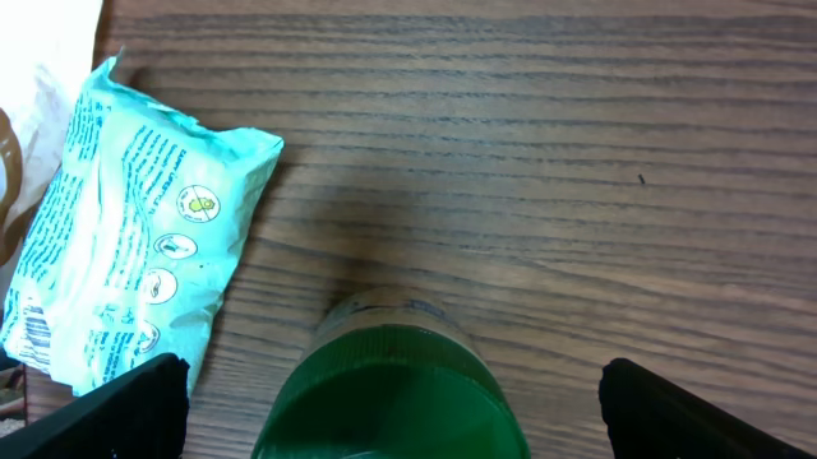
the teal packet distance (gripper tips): 10.9 cm.
